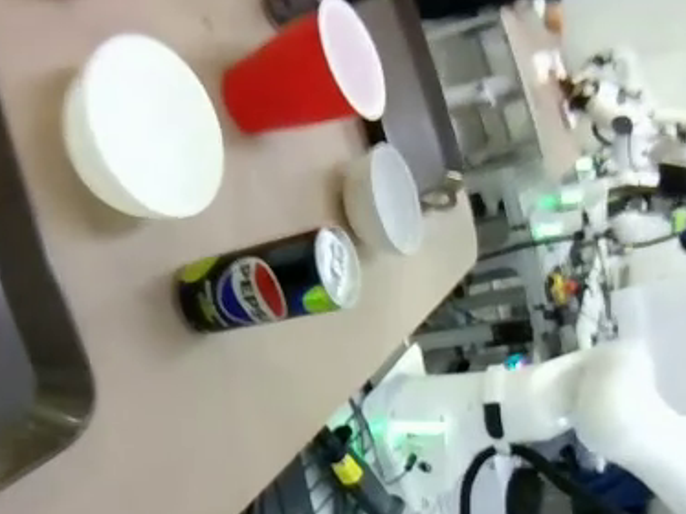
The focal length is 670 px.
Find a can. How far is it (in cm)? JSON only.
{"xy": [305, 274], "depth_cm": 38.2}
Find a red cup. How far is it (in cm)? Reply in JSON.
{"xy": [321, 72], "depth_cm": 45.1}
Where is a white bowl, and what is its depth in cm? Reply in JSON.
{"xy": [142, 127], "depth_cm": 36.1}
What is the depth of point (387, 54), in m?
0.819
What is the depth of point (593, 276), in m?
2.230
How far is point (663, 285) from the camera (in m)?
2.041
